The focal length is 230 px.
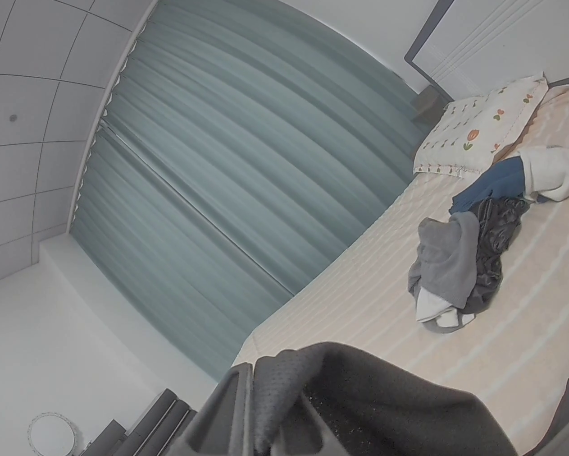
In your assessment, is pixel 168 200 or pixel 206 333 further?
pixel 206 333

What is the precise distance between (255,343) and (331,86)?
5.772ft

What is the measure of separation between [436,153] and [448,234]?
65.0cm

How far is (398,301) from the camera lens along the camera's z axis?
60.5 cm

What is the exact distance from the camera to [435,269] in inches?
15.90

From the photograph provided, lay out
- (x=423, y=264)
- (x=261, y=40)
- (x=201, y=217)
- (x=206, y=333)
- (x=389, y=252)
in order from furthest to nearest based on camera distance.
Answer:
1. (x=206, y=333)
2. (x=201, y=217)
3. (x=261, y=40)
4. (x=389, y=252)
5. (x=423, y=264)

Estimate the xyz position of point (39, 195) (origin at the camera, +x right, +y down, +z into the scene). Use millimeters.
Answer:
(-2562, -404, 1653)

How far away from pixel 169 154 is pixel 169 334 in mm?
2008

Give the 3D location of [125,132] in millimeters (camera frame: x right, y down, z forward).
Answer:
(-1482, -944, 1829)

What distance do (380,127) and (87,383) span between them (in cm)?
355.9

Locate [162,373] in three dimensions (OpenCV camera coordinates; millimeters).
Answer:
(-1308, 1601, 2062)

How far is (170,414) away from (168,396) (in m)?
0.193

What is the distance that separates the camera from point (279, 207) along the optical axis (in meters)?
1.733

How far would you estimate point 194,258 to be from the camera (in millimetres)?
2003

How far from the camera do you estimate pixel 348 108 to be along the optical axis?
1.479 m

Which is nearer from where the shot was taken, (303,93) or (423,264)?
(423,264)

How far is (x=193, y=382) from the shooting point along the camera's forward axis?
7.285 ft

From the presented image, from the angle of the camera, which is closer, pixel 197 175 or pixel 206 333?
pixel 197 175

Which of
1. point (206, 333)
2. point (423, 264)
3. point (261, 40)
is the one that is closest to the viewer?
point (423, 264)

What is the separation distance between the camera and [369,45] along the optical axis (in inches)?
49.04

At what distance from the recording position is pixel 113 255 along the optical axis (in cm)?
225.0

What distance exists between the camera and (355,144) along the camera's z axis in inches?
60.07

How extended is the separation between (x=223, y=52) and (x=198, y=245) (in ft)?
5.230
